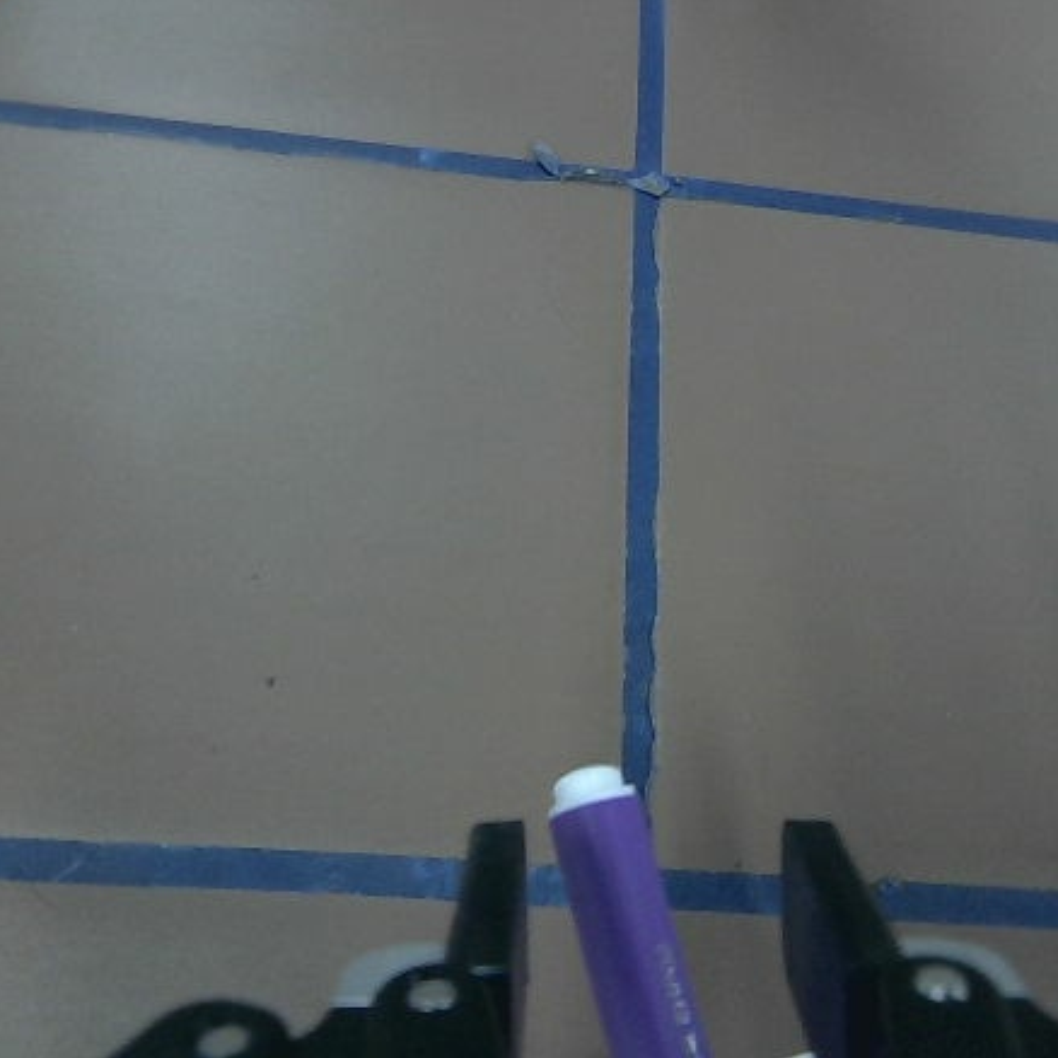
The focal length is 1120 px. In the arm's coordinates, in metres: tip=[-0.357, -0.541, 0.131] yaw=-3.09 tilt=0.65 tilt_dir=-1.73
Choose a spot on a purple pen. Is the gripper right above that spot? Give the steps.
Purple pen: at (634, 952)
Where the gripper would land: (631, 907)
Offset right in the image ≈ 0.001 m
Offset up in the image ≈ -0.007 m
Image right, in the arm's axes = (cos(yaw), sin(yaw)) = (cos(-3.09), sin(-3.09)) = (-0.999, -0.052)
Image up, in the arm's axes = (-sin(yaw), cos(yaw)) = (0.052, -0.999)
Move = offset right × image right + offset up × image up = 0.001 × (-0.999, -0.052) + (-0.007) × (0.052, -0.999) = (-0.001, 0.007) m
New position = tip + move = (-0.357, -0.541) + (-0.001, 0.007) = (-0.358, -0.534) m
Distance to move = √((-0.001)² + 0.007²) = 0.007 m
Lined up (within 0.02 m)? 0.007 < 0.02, so yes
